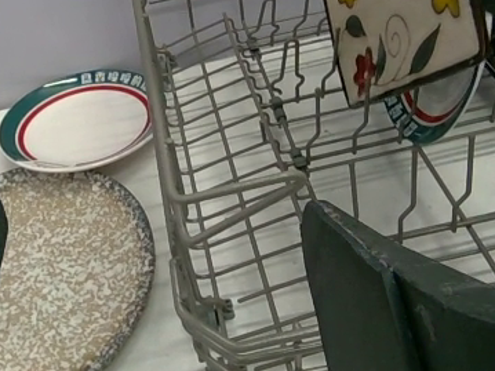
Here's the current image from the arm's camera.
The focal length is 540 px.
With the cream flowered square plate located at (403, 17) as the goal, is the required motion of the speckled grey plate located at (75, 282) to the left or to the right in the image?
right
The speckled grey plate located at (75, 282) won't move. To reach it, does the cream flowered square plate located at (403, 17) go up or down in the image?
down
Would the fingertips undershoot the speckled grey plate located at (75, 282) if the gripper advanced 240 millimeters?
nope
